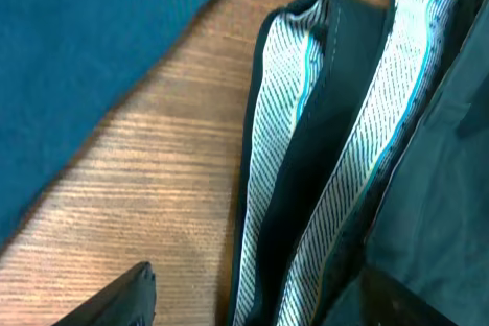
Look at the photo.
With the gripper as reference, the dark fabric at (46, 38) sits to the left.
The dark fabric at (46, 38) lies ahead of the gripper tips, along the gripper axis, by 0.04 m.
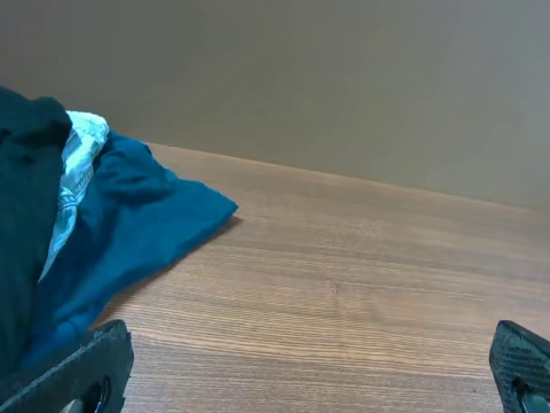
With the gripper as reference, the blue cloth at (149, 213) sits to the left.
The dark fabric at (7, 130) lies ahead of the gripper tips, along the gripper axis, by 0.27 m.
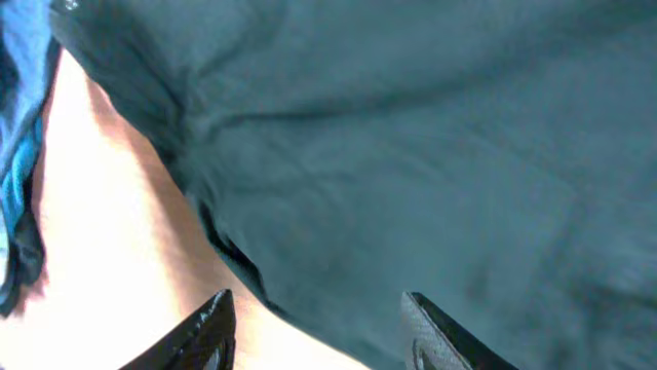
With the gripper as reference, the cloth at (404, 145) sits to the right.
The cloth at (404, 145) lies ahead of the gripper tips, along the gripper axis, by 0.10 m.
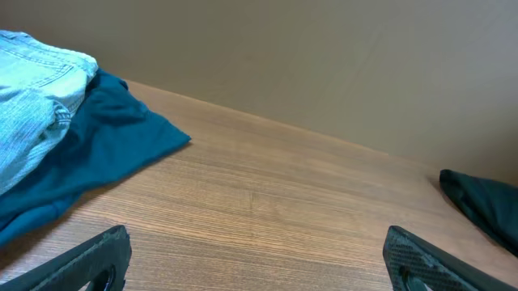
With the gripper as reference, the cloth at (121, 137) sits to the left.
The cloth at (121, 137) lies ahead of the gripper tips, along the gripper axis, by 0.27 m.
